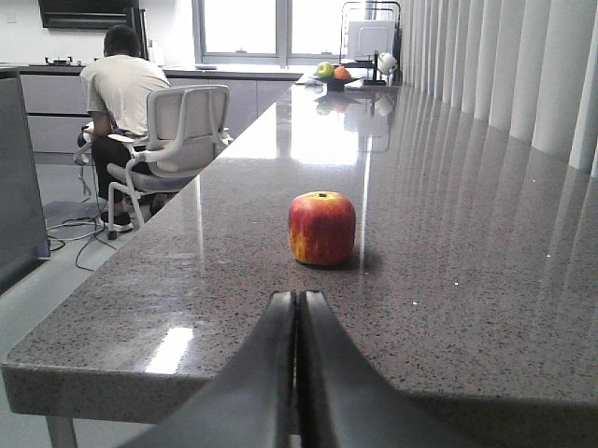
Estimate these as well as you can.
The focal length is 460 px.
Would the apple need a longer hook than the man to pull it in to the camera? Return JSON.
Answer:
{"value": "no"}
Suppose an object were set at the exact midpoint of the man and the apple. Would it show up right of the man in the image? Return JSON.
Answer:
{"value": "yes"}
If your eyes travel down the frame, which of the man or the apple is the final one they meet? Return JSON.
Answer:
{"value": "the apple"}
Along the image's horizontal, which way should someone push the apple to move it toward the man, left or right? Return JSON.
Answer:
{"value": "left"}
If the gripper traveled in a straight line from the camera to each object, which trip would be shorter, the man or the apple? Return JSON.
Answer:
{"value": "the apple"}
